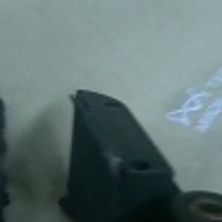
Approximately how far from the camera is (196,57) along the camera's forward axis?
11.9 centimetres

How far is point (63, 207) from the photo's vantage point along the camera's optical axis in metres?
0.093

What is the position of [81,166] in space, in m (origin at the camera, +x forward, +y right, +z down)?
(0.087, -0.005, 0.010)

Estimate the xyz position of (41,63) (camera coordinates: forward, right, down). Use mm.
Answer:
(107, -15, -10)

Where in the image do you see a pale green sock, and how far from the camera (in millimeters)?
(144, 39), 118 millimeters

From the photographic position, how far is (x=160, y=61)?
0.116 metres

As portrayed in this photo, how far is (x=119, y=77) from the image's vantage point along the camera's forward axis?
11.0cm

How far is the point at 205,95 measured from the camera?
113 mm

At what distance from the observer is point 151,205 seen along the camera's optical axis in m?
0.076

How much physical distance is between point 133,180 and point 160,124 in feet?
0.112

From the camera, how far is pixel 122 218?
2.97 inches

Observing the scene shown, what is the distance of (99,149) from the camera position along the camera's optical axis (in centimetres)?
8.0
